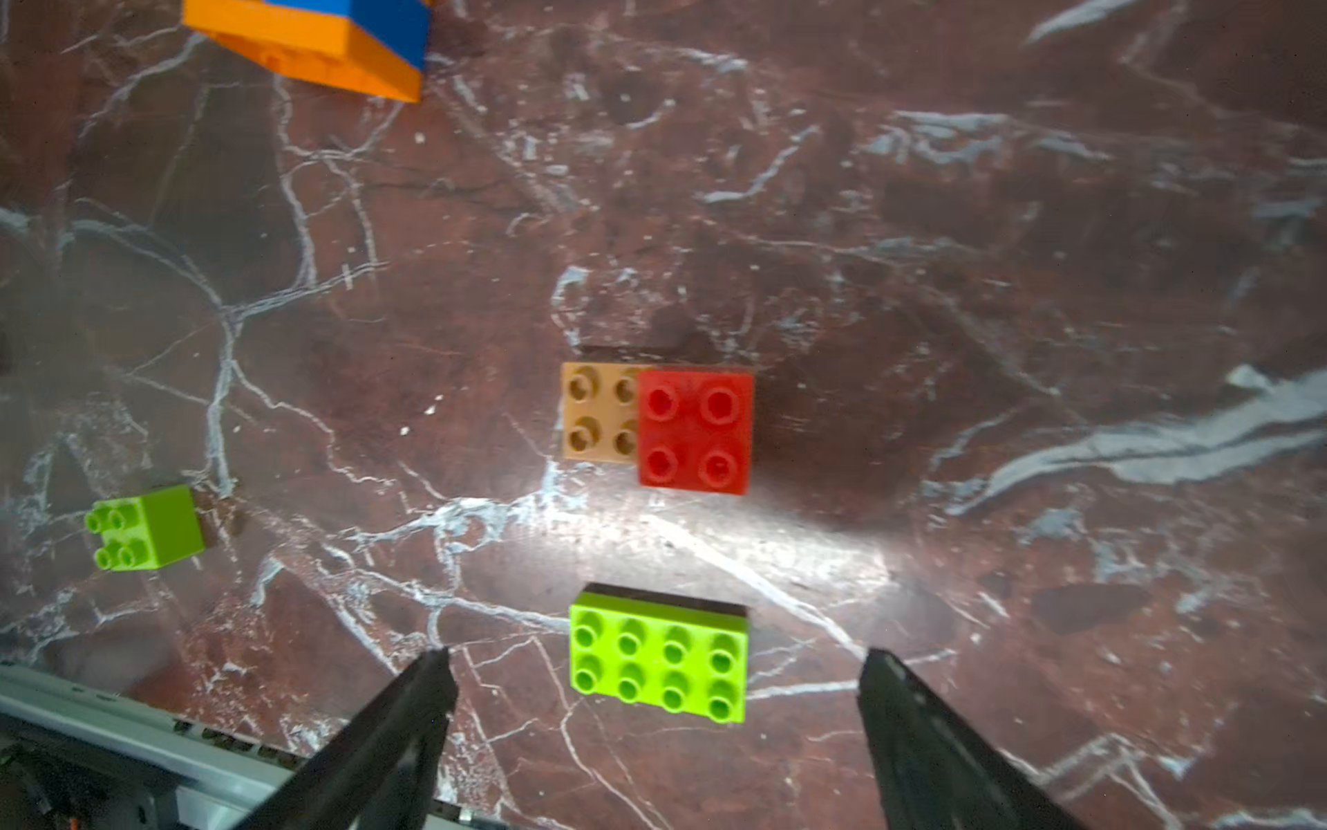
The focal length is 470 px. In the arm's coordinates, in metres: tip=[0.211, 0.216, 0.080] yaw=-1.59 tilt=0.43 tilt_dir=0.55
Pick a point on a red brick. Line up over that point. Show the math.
Red brick: at (694, 430)
Where the gripper would land: (704, 540)
Error right in the picture ≈ 0.001 m
Error up in the picture ≈ 0.041 m
Picture right, in the arm's axes = (cos(yaw), sin(yaw)) = (cos(-1.59), sin(-1.59)) = (-0.019, -1.000)
Picture up, in the arm's axes = (-sin(yaw), cos(yaw)) = (1.000, -0.019)
Move = error right × picture right + error up × picture up = 0.001 × (-0.019, -1.000) + 0.041 × (1.000, -0.019) = (0.041, -0.002) m
New position = tip + move = (0.211, 0.216) + (0.041, -0.002) = (0.252, 0.214) m
Length of the move = √(0.041² + (-0.002)²) = 0.041 m
Lined up before moving (within 0.02 m)? 0.041 ≥ 0.02, so no
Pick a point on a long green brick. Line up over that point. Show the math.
Long green brick: at (661, 665)
Where the gripper would land: (704, 540)
Error right in the picture ≈ -0.014 m
Error up in the picture ≈ -0.042 m
Picture right, in the arm's axes = (cos(yaw), sin(yaw)) = (cos(-1.59), sin(-1.59)) = (-0.019, -1.000)
Picture up, in the arm's axes = (-sin(yaw), cos(yaw)) = (1.000, -0.019)
Move = error right × picture right + error up × picture up = -0.014 × (-0.019, -1.000) + (-0.042) × (1.000, -0.019) = (-0.042, 0.015) m
New position = tip + move = (0.211, 0.216) + (-0.042, 0.015) = (0.169, 0.231) m
Length of the move = √((-0.042)² + 0.015²) = 0.045 m
Lined up before moving (within 0.02 m)? 0.045 ≥ 0.02, so no
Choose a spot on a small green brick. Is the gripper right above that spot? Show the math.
Small green brick: at (144, 527)
Where the gripper would land: (704, 540)
Error right in the picture ≈ -0.248 m
Error up in the picture ≈ -0.012 m, after correcting for the viewing angle (in raw pixels, the point is above the landing spot)
Picture right, in the arm's axes = (cos(yaw), sin(yaw)) = (cos(-1.59), sin(-1.59)) = (-0.019, -1.000)
Picture up, in the arm's axes = (-sin(yaw), cos(yaw)) = (1.000, -0.019)
Move = error right × picture right + error up × picture up = -0.248 × (-0.019, -1.000) + (-0.012) × (1.000, -0.019) = (-0.007, 0.248) m
New position = tip + move = (0.211, 0.216) + (-0.007, 0.248) = (0.204, 0.464) m
Length of the move = √((-0.007)² + 0.248²) = 0.248 m
Lined up (within 0.02 m)? 0.248 ≥ 0.02, so no
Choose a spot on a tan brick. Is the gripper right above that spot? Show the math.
Tan brick: at (593, 411)
Where the gripper would land: (704, 540)
Error right in the picture ≈ -0.037 m
Error up in the picture ≈ 0.043 m
Picture right, in the arm's axes = (cos(yaw), sin(yaw)) = (cos(-1.59), sin(-1.59)) = (-0.019, -1.000)
Picture up, in the arm's axes = (-sin(yaw), cos(yaw)) = (1.000, -0.019)
Move = error right × picture right + error up × picture up = -0.037 × (-0.019, -1.000) + 0.043 × (1.000, -0.019) = (0.044, 0.036) m
New position = tip + move = (0.211, 0.216) + (0.044, 0.036) = (0.255, 0.252) m
Length of the move = √(0.044² + 0.036²) = 0.057 m
Lined up (within 0.02 m)? 0.057 ≥ 0.02, so no
